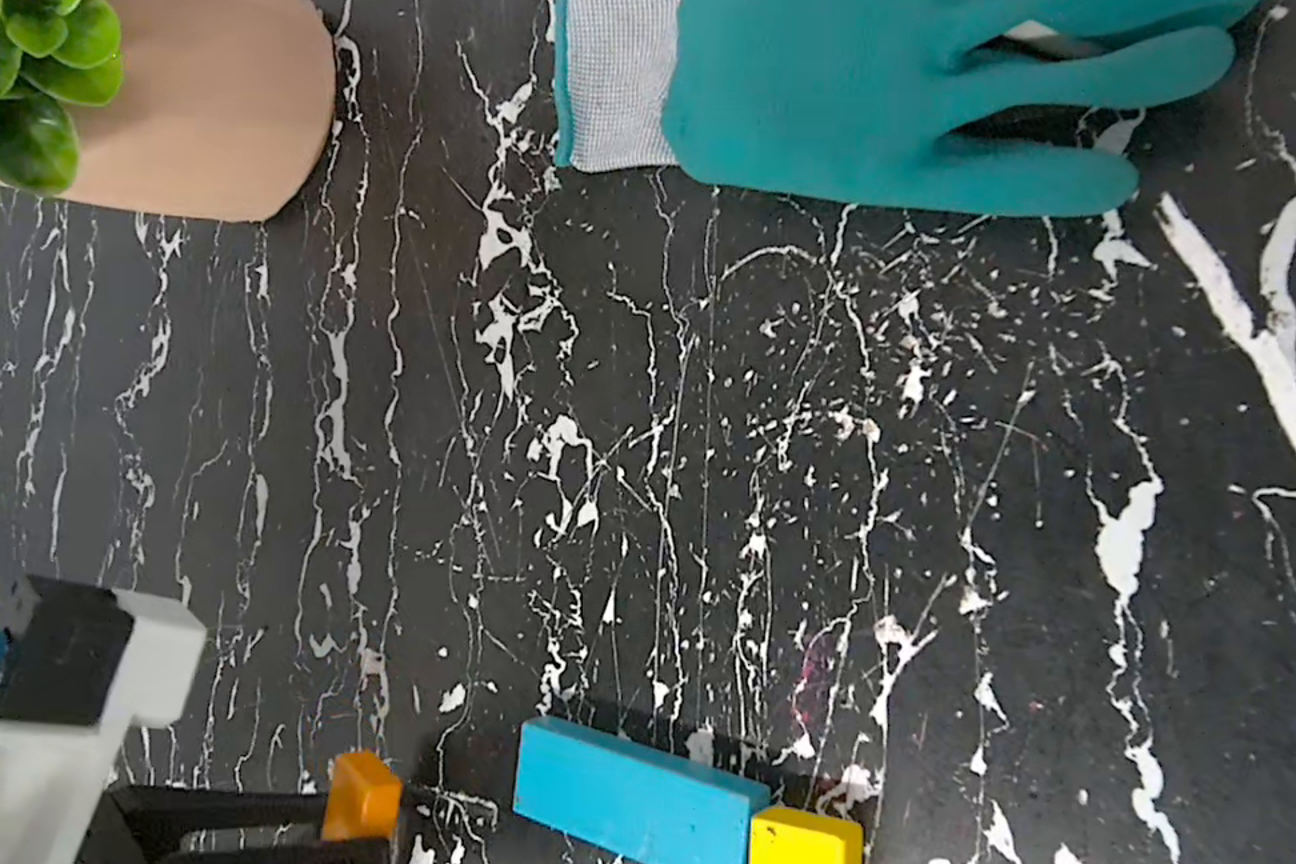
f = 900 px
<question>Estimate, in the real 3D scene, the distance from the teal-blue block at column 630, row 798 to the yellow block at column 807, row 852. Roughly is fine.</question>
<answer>Roughly 6 cm.</answer>
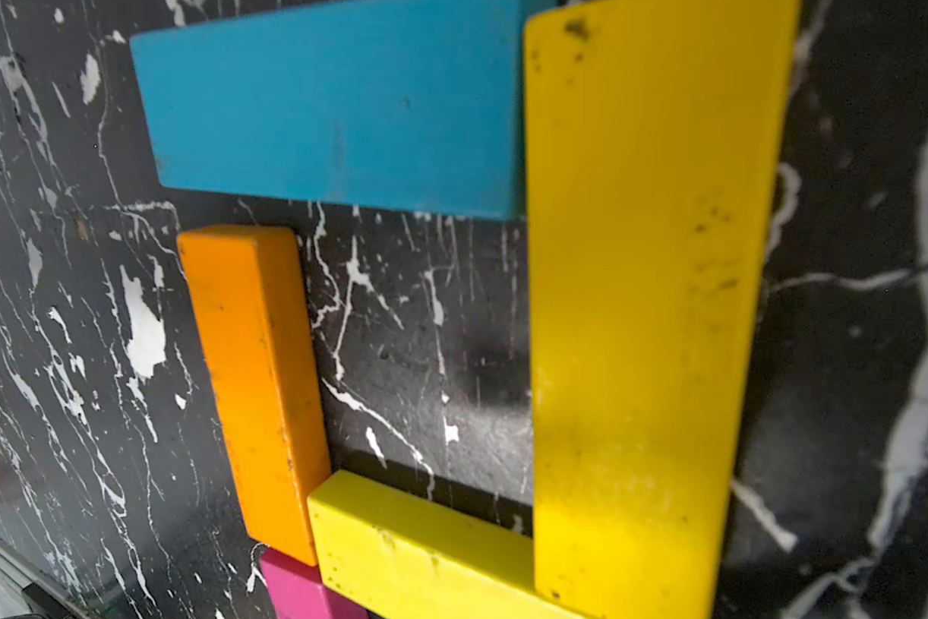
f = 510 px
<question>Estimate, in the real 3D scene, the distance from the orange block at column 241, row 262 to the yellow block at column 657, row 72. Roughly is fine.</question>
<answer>Roughly 9 cm.</answer>
